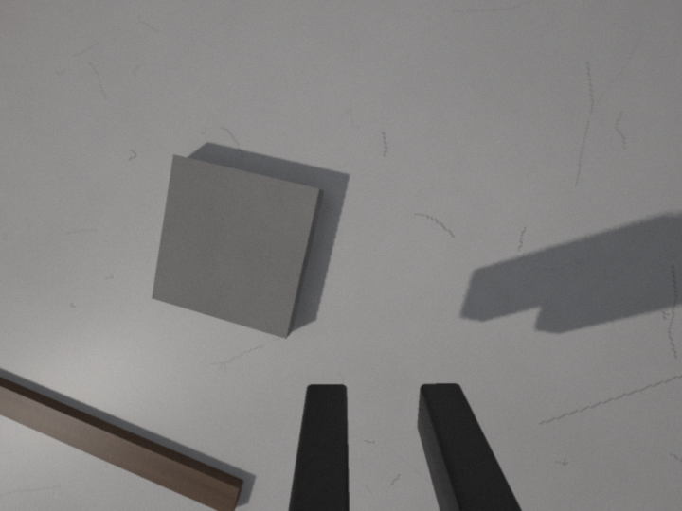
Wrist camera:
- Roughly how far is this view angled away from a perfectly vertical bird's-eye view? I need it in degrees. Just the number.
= 12
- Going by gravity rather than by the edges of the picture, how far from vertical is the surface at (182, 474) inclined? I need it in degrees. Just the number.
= 90
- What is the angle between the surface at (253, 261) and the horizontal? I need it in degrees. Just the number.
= 0
